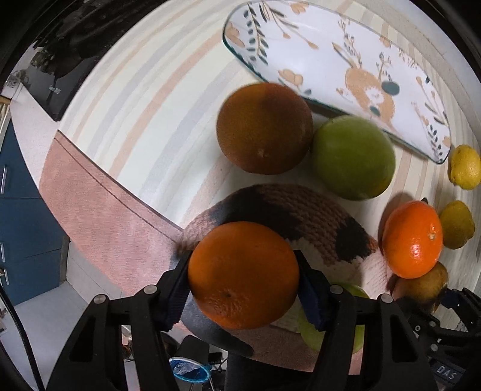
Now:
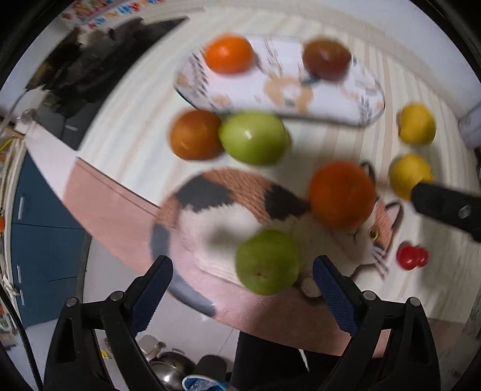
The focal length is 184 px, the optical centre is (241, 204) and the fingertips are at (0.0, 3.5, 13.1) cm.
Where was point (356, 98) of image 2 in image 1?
[427, 124]
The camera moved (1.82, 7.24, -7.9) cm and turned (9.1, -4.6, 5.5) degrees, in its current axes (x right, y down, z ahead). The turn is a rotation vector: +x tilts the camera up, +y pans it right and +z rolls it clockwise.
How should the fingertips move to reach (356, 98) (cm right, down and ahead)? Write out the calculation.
Match in image 1: (427, 124)
Lens distortion: too large to triangulate
Depth ≈ 17.2 cm
Right of the camera ≈ 14.8 cm
Down from the camera ≈ -13.6 cm
Offset = (right, down, depth) - fingertips = (14.8, -13.6, 17.2) - (0.0, 3.5, 13.1) = (14.8, -17.1, 4.1) cm
Would the fingertips close on that exact spot? no
